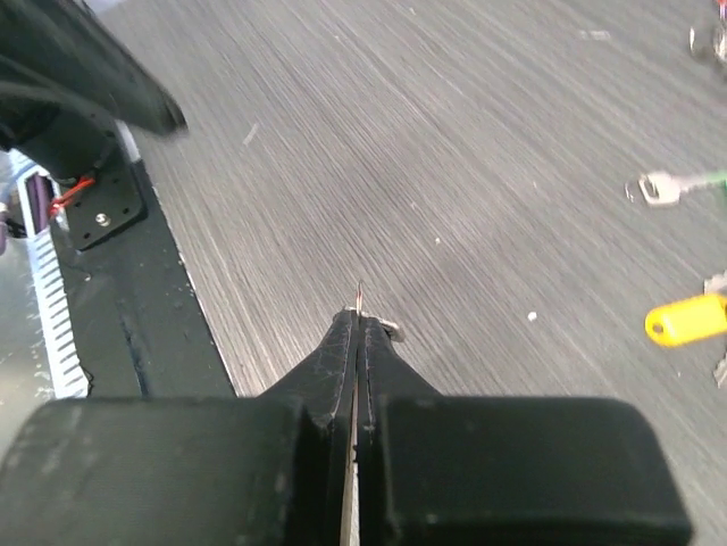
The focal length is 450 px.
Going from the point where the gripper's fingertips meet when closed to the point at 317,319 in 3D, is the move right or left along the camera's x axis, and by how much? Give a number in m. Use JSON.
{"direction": "left", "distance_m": 0.030}

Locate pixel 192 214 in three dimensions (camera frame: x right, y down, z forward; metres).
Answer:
(-0.145, -0.049, 0.371)

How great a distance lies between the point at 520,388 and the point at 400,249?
0.391ft

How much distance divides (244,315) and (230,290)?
2.5 cm

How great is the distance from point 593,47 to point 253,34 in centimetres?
31.6

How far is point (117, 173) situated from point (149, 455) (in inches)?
17.13

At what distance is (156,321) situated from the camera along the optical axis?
0.336m

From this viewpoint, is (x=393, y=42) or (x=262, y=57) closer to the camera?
(x=393, y=42)

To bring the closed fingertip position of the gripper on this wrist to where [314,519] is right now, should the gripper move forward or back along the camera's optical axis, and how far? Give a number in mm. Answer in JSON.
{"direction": "back", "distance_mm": 93}

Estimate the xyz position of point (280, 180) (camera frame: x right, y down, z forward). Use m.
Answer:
(-0.069, -0.075, 0.363)

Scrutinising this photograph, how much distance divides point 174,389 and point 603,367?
0.277 m

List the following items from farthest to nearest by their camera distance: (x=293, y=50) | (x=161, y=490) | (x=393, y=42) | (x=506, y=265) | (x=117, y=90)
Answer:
(x=293, y=50) > (x=393, y=42) > (x=506, y=265) > (x=117, y=90) > (x=161, y=490)

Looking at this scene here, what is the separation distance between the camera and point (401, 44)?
392 millimetres

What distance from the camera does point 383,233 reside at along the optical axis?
0.320 m

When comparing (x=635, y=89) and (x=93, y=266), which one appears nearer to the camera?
(x=635, y=89)

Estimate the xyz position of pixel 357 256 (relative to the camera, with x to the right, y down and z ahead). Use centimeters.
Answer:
(-0.6, -1.1, 31.8)

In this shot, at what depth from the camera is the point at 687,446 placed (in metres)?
0.227

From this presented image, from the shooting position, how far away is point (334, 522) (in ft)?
0.229

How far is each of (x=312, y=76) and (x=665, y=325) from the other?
33.7 centimetres

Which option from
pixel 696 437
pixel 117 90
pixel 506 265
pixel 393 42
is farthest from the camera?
pixel 393 42

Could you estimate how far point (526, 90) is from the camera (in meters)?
0.340

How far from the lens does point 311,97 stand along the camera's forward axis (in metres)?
0.392

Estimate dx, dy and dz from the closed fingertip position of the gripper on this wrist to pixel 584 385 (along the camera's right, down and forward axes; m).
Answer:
(0.127, 0.046, 0.101)

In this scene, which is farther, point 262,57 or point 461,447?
point 262,57

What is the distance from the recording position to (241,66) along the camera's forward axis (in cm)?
43.3

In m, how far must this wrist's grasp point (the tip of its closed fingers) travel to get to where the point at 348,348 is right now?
0.040

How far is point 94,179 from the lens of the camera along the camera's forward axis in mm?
401
